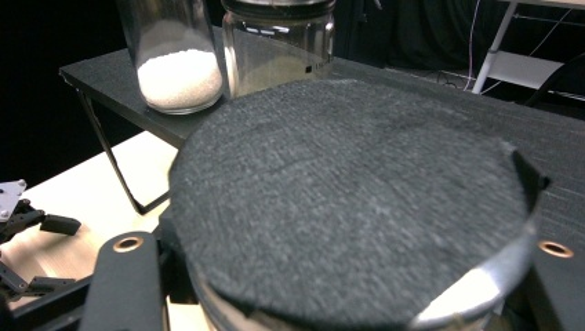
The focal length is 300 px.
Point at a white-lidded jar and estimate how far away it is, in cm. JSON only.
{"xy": [164, 24], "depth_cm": 19.2}
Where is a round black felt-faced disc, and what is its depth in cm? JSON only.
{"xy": [342, 251], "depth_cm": 5.5}
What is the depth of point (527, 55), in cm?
161.3
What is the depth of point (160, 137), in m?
0.236
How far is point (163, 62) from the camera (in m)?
0.205
